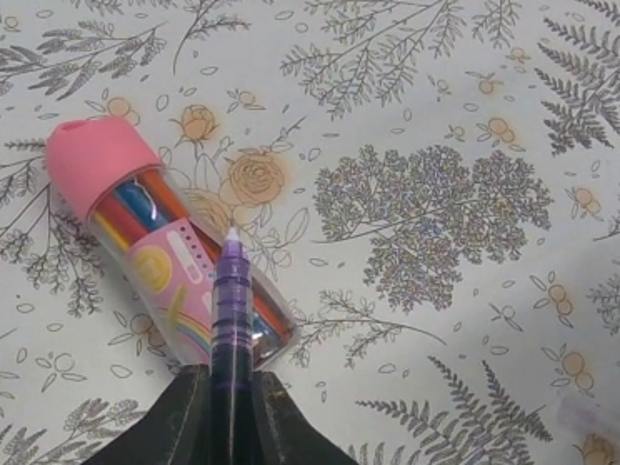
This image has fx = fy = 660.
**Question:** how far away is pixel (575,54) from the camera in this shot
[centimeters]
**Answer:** 41.2 cm

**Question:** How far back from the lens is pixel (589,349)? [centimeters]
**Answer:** 34.2 cm

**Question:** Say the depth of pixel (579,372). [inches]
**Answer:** 13.2 in

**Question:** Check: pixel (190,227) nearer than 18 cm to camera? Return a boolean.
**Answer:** false

